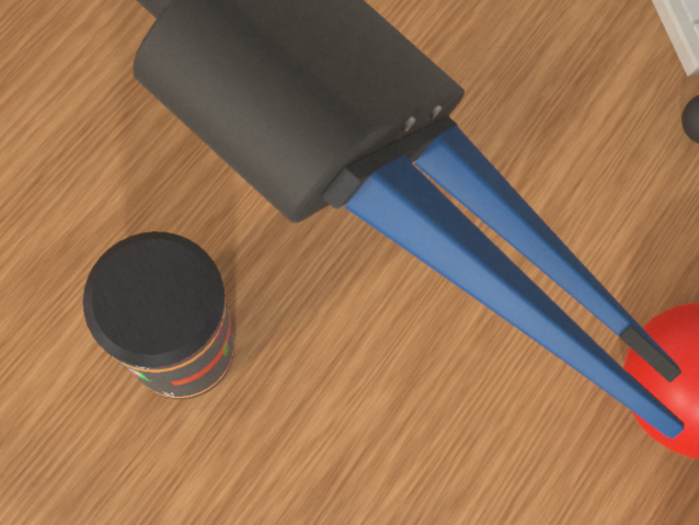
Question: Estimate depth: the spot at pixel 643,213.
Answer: 512 mm from the camera.

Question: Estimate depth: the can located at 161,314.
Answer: 339 mm from the camera.

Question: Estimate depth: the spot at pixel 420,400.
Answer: 474 mm from the camera.

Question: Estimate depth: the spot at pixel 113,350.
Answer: 336 mm from the camera.

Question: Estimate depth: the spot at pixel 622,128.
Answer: 524 mm from the camera.

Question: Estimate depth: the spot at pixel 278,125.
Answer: 219 mm from the camera.

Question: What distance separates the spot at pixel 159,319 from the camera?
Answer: It's 338 mm away.

